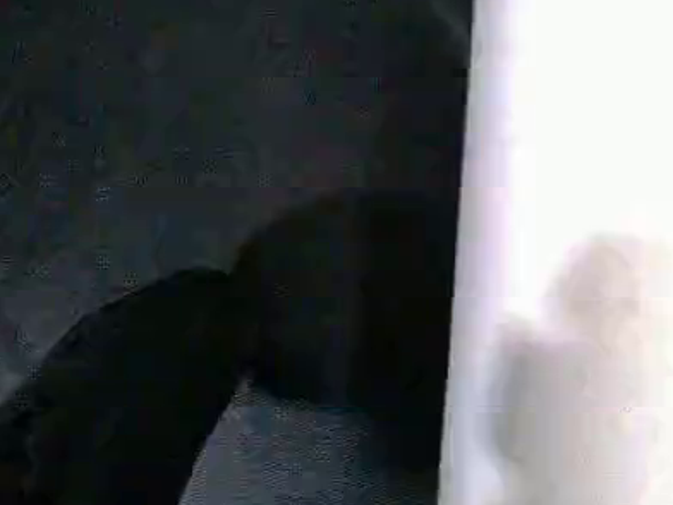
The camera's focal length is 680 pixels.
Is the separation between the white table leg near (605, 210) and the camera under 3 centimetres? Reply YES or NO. NO
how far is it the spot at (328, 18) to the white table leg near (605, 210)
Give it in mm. 82 millimetres
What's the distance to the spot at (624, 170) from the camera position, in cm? 7.0 centimetres
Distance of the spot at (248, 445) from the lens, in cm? 12.7 centimetres
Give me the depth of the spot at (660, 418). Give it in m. 0.065 metres
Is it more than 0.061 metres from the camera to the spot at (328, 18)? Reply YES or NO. YES
